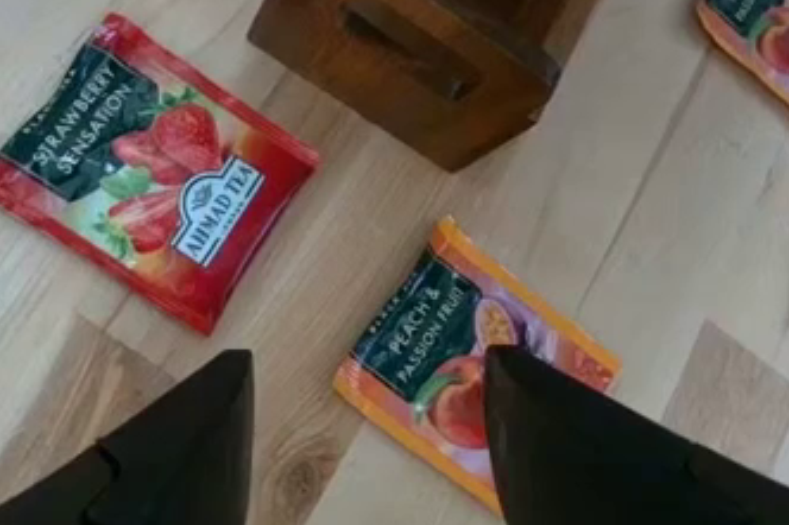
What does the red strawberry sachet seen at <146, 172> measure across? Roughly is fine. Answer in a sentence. I'd say 71 mm.
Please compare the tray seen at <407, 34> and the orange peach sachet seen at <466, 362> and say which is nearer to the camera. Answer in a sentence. That would be the tray.
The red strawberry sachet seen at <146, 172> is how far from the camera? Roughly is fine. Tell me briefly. Depth: 215 mm.
